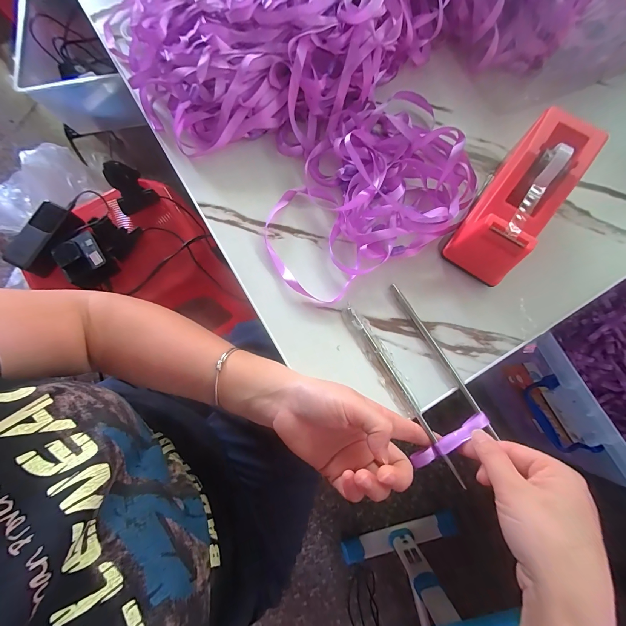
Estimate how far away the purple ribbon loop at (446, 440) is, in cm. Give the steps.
Edge pixels: (412, 465), (487, 418)
True size ≈ 7.7 cm
Apparent size = √((487 - 412)² + (465 - 418)²) = 89 px
Focal length ≈ 300 px
Distance from the camera = focal length · true size / apparent size = 300 · 7.7 / 89 = 26.0 cm
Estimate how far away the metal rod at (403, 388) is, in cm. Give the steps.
Edge pixels: (345, 308), (466, 487)
True size ≈ 19.7 cm
Apparent size = √((466 - 345)² + (487 - 308)²) = 216 px
Distance from the camera = focal length · true size / apparent size = 300 · 19.7 / 216 = 27.4 cm
